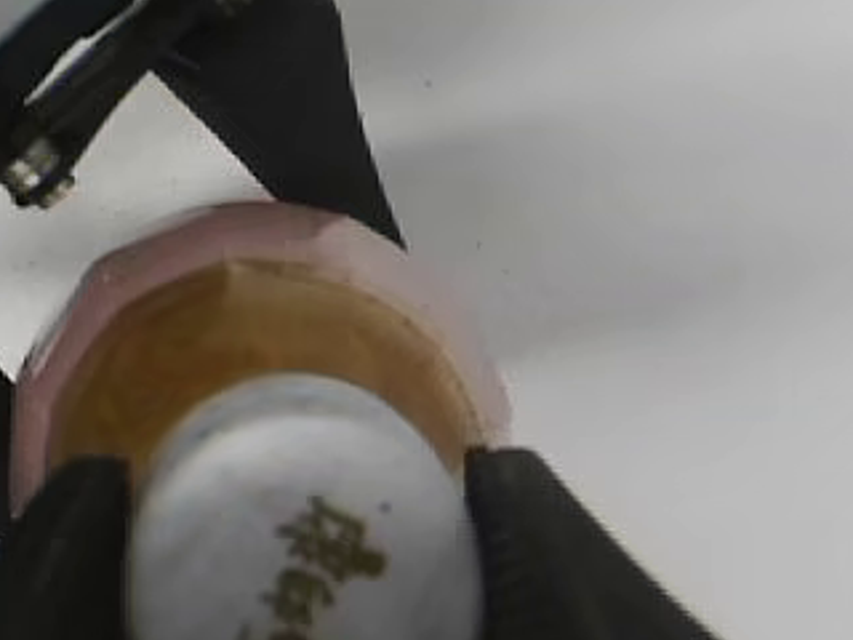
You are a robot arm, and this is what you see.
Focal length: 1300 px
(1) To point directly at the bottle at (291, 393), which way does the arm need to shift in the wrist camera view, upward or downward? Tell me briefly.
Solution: Up, as the camera sees it.
